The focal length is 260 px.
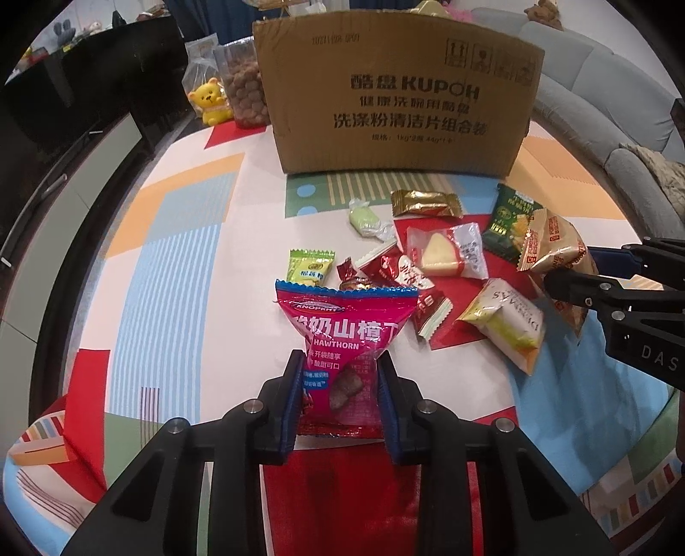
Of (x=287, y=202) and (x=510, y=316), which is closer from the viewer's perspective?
(x=510, y=316)

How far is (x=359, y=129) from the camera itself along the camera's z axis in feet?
0.610

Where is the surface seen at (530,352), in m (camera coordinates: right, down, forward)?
(0.107, 0.035, 0.116)

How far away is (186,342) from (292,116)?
7.44 inches

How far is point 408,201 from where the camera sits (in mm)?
197

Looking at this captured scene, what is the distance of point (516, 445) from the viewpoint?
0.052 metres

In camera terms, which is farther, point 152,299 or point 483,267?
point 152,299

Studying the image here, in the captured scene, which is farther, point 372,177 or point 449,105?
point 372,177

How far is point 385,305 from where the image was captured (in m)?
0.099

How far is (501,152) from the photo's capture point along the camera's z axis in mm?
189

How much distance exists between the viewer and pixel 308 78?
14.4 cm

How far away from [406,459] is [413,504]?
83 millimetres

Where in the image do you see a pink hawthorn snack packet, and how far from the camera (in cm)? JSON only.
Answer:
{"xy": [347, 321], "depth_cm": 9.8}

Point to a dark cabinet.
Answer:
[85,98]

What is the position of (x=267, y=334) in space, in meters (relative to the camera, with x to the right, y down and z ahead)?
(-0.045, 0.027, 0.160)

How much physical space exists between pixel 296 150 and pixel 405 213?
4.28 inches

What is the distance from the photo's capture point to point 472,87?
0.139 m

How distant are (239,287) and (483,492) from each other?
0.181m

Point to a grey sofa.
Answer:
(620,119)

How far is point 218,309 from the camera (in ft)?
0.561

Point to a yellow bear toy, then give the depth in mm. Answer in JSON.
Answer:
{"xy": [209, 102], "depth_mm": 312}
